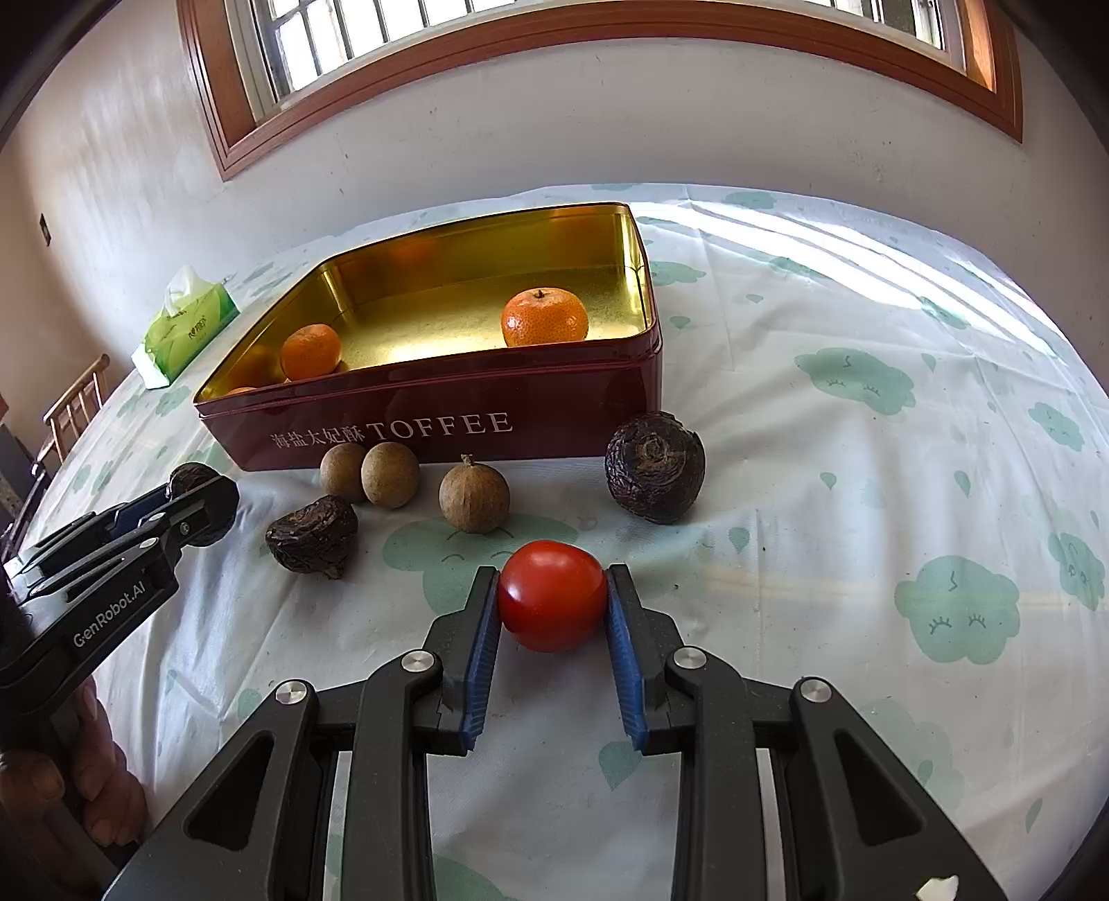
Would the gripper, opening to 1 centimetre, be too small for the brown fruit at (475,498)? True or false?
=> true
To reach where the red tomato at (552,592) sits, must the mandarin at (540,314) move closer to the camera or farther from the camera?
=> closer
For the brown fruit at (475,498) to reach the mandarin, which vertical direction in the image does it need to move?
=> up
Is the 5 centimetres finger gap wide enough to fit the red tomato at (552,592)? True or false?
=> true
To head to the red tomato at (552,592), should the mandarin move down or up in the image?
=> down
